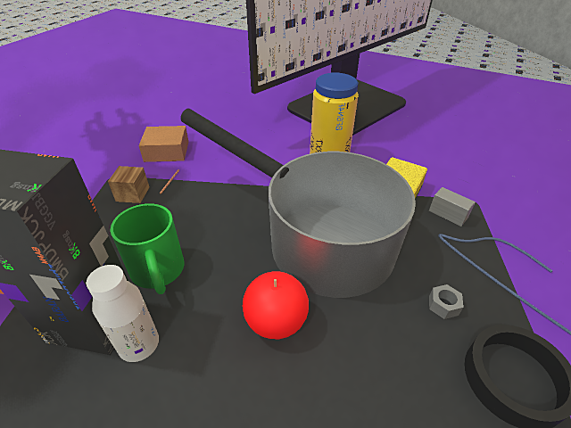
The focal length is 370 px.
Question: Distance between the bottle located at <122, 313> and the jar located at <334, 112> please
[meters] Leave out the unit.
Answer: 0.393

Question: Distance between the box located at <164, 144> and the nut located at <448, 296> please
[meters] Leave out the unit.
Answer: 0.484

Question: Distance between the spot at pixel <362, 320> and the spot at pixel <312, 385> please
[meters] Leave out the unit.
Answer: 0.094

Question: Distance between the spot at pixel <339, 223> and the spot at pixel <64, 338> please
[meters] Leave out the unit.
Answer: 0.354

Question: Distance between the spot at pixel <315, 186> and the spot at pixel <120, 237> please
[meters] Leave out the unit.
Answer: 0.262

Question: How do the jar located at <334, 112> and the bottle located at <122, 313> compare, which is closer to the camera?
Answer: bottle

